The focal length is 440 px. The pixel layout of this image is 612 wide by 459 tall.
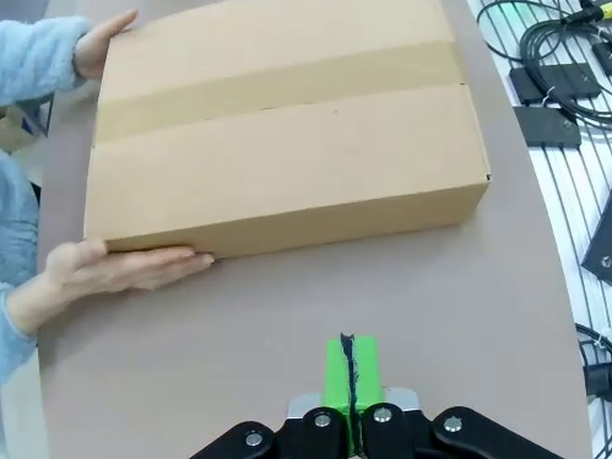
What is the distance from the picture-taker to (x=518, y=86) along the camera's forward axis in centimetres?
60.5

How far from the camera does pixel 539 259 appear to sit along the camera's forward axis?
1.320 ft

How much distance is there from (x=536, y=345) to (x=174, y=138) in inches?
15.56

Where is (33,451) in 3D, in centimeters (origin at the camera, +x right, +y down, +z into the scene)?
(-104.1, 82.7, 131.2)

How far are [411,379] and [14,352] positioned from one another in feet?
1.329

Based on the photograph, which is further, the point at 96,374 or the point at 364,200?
the point at 96,374

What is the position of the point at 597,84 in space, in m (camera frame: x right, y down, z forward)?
(0.468, -0.238, 0.582)

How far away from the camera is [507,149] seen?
0.439m

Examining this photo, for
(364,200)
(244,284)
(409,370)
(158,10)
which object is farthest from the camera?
(158,10)

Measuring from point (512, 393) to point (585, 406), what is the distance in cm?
8.5

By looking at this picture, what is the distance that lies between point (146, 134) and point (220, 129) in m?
0.076

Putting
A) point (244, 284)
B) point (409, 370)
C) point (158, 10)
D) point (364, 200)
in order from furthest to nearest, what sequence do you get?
point (158, 10)
point (244, 284)
point (409, 370)
point (364, 200)

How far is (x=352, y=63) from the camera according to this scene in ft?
1.256

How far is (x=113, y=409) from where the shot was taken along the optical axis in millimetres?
424

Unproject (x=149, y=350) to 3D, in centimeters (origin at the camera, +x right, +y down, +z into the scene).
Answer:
(-16.6, 12.6, 43.7)

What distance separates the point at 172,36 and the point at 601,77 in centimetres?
66.0

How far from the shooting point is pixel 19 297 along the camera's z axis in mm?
382

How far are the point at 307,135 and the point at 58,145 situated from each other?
1.257ft

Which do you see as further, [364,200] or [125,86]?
[125,86]

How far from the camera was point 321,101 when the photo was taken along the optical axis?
377mm

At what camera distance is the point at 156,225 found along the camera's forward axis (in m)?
0.369

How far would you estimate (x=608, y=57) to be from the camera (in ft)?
1.945

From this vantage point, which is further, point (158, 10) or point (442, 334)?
point (158, 10)
